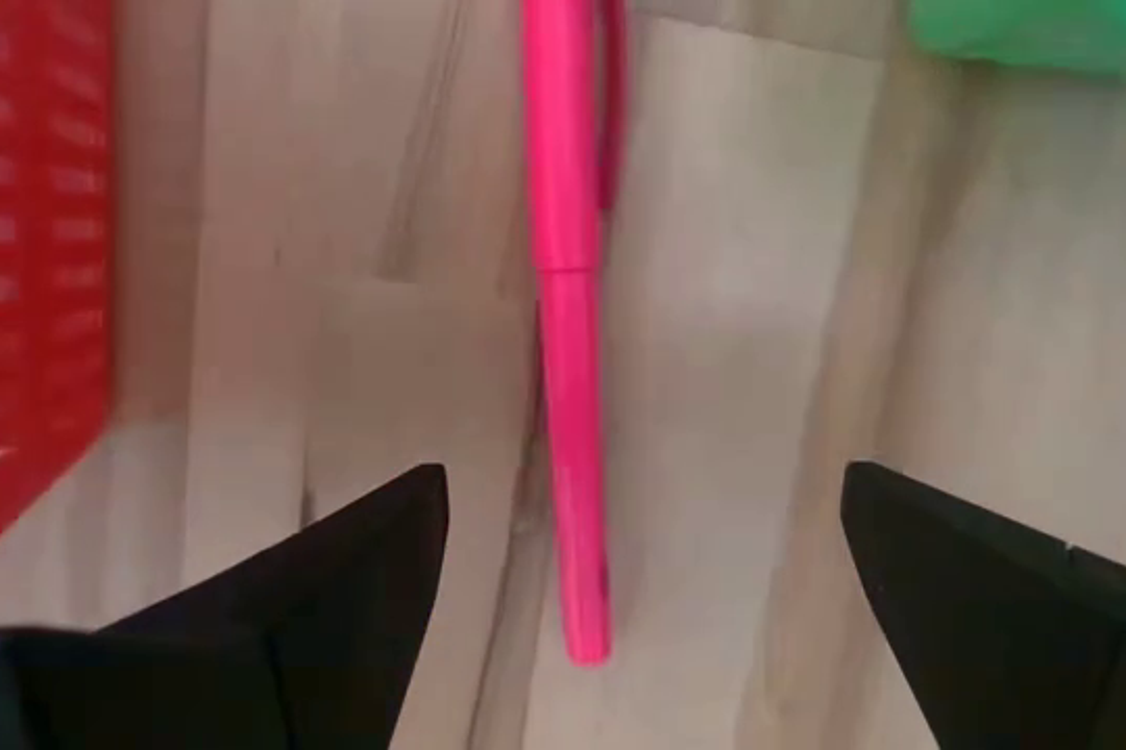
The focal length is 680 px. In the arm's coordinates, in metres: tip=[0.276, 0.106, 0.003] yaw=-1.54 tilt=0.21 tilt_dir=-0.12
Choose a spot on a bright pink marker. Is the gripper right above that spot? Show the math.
Bright pink marker: at (570, 355)
Spot straight below the gripper: (641, 466)
Gap right in the picture ~ -0.013 m
Gap up in the picture ~ 0.022 m
Picture right, in the arm's axes = (cos(yaw), sin(yaw)) = (cos(-1.54), sin(-1.54)) = (0.031, -1.000)
Picture up, in the arm's axes = (-sin(yaw), cos(yaw)) = (1.000, 0.031)
Move = gap right * picture right + gap up * picture up = -0.013 * (0.031, -1.000) + 0.022 * (1.000, 0.031) = (0.022, 0.014) m
Goal = tip + move = (0.276, 0.106) + (0.022, 0.014) = (0.298, 0.120) m
Length of the move = sqrt(0.022**2 + 0.014**2) = 0.026 m
Lined up (within 0.02 m)? 0.026 >= 0.02, so no
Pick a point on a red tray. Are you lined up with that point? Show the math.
Red tray: at (3, 273)
Spot straight below the gripper: (641, 466)
Gap right in the picture ~ -0.085 m
Gap up in the picture ~ 0.037 m
Picture right, in the arm's axes = (cos(yaw), sin(yaw)) = (cos(-1.54), sin(-1.54)) = (0.031, -1.000)
Picture up, in the arm's axes = (-sin(yaw), cos(yaw)) = (1.000, 0.031)
Move = gap right * picture right + gap up * picture up = -0.085 * (0.031, -1.000) + 0.037 * (1.000, 0.031) = (0.034, 0.086) m
Goal = tip + move = (0.276, 0.106) + (0.034, 0.086) = (0.310, 0.192) m
Length of the move = sqrt(0.034**2 + 0.086**2) = 0.092 m
Lined up (within 0.02 m)? 0.092 >= 0.02, so no
